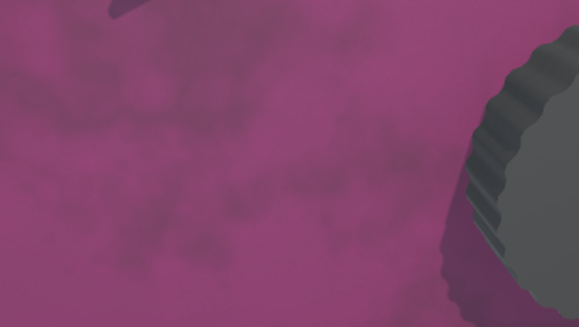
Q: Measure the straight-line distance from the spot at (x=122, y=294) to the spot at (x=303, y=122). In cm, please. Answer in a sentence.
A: Between the spot at (x=122, y=294) and the spot at (x=303, y=122), the distance is 4.9 cm.
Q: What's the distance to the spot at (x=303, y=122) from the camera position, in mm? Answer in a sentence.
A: The depth of the spot at (x=303, y=122) is 121 mm.
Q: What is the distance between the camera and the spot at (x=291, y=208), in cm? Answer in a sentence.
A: From where the picture was taken, the spot at (x=291, y=208) is about 12.7 cm away.
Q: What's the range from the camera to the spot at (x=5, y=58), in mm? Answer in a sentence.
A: In camera coordinates, the spot at (x=5, y=58) has a depth of 111 mm.
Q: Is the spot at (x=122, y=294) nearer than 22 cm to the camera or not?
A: Yes.
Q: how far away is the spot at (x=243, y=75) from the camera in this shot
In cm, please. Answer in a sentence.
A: The spot at (x=243, y=75) lies at roughly 11.7 cm from the camera.
